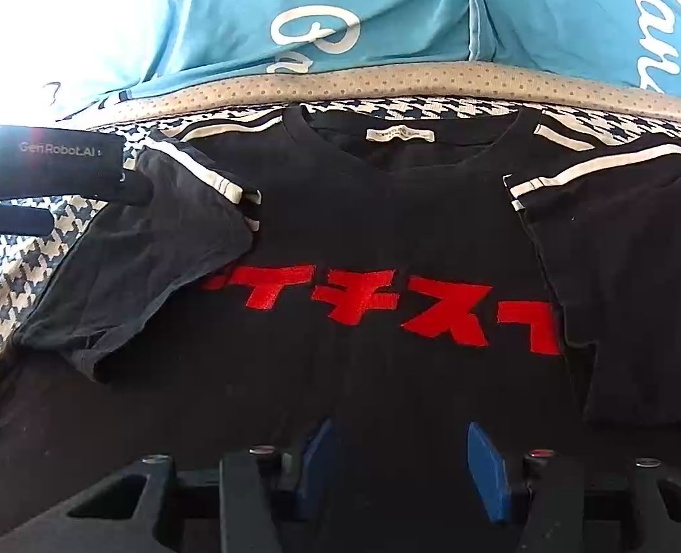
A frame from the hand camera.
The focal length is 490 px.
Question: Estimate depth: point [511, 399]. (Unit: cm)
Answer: 18

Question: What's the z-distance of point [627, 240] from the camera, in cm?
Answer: 21

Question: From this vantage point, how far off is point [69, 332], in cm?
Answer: 24

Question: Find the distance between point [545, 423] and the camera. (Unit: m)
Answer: 0.17

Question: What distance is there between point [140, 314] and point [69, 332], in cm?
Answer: 5

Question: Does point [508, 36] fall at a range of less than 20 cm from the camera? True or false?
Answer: False

